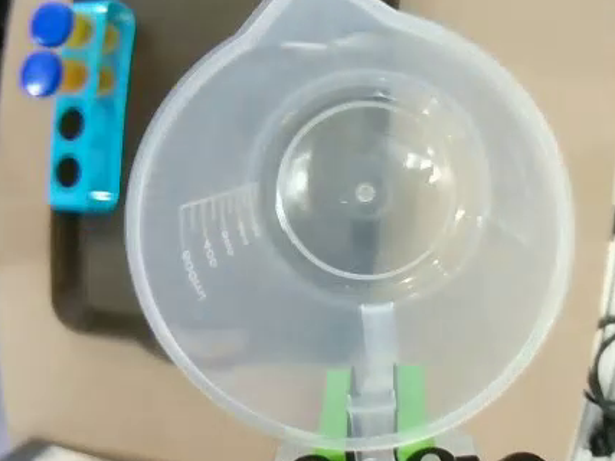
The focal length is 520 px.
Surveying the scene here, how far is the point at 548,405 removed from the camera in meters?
0.44

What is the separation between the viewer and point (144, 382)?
473 millimetres

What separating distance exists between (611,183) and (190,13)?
40.4cm

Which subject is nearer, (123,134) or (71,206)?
(71,206)

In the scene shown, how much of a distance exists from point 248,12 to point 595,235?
36.4 centimetres

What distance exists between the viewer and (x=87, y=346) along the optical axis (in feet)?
1.56

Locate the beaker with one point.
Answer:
(356, 200)

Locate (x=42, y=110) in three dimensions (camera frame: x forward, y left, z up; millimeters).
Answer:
(454, 256, 118)

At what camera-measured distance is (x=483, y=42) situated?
16.28 inches

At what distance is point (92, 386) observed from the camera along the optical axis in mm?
480

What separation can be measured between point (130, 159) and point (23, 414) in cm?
30.8

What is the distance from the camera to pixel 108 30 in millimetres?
392

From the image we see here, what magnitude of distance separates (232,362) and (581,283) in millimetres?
398

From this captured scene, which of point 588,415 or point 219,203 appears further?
point 588,415

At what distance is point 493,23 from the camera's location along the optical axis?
41.1 cm

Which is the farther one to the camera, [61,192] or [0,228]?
[0,228]

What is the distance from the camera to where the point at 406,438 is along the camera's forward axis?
0.370 feet

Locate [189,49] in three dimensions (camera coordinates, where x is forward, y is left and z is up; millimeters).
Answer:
(432, 104, 158)
